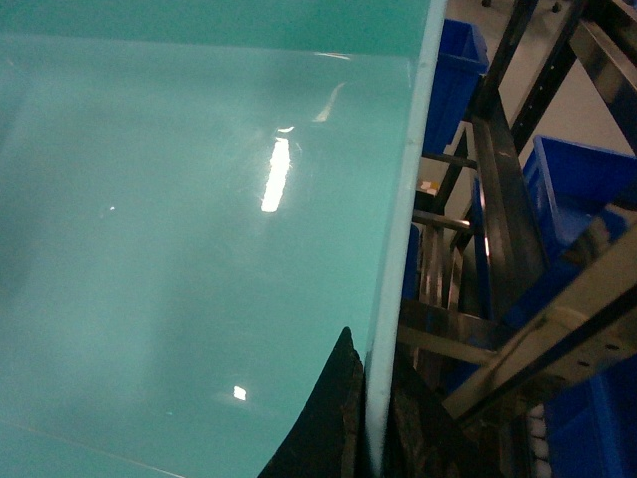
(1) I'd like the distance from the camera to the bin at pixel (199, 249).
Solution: approximately 8.0 in
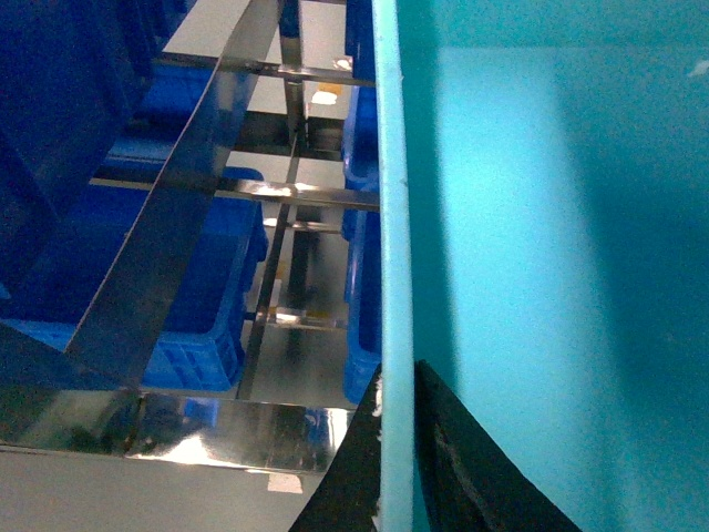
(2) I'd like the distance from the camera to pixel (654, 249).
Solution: approximately 6.6 in
